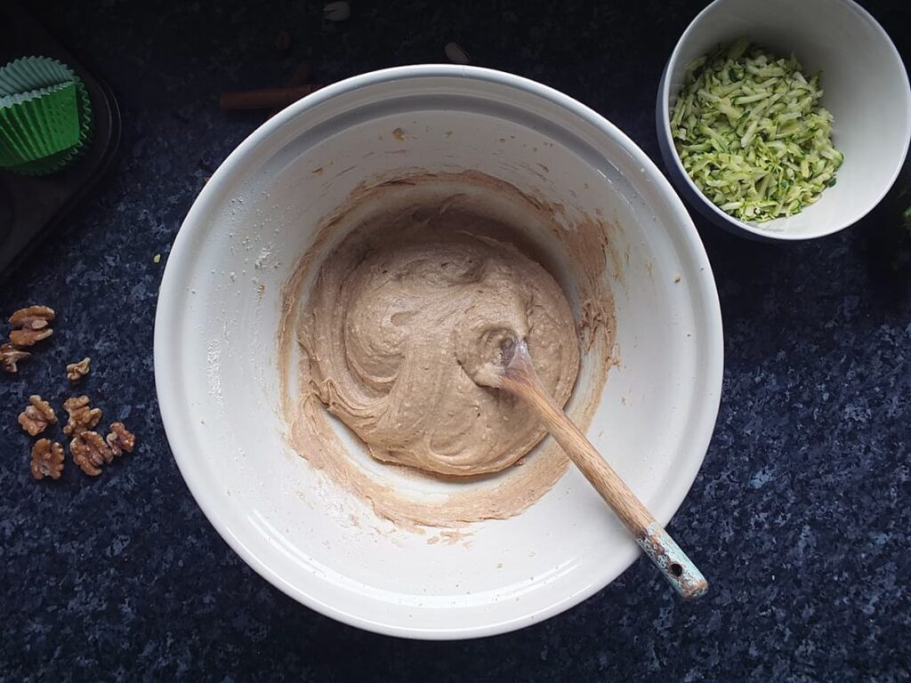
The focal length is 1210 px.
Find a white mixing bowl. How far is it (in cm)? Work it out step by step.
Pixel: (245, 366)
Edge pixels: (324, 612), (537, 84)
Span in pixels = √((537 - 324)² + (612 - 84)²) = 569 px
Real span ≈ 30.2 cm
Depth = focal length × real span / span in pixels = 1210 × 30.2 / 569 = 64.2 cm
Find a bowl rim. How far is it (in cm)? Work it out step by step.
Pixel: (177, 301)
Edge pixels: (167, 433), (696, 233)
Span in pixels = √((696 - 167)² + (433 - 233)²) = 566 px
Real span ≈ 29.0 cm
Depth = focal length × real span / span in pixels = 1210 × 29.0 / 566 = 62.0 cm
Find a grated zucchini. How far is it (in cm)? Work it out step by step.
Pixel: (754, 133)
Edge pixels: (705, 57), (802, 207)
Span in pixels = √((802 - 705)² + (207 - 57)²) = 179 px
Real span ≈ 10.7 cm
Depth = focal length × real span / span in pixels = 1210 × 10.7 / 179 = 72.3 cm
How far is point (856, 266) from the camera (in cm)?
74.9
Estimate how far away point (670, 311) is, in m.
0.631
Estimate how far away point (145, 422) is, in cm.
74.1
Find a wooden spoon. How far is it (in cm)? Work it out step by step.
Pixel: (593, 467)
Edge pixels: (500, 356), (700, 595)
Span in pixels = √((700 - 500)² + (595 - 356)²) = 312 px
Real span ≈ 16.3 cm
Depth = focal length × real span / span in pixels = 1210 × 16.3 / 312 = 63.2 cm
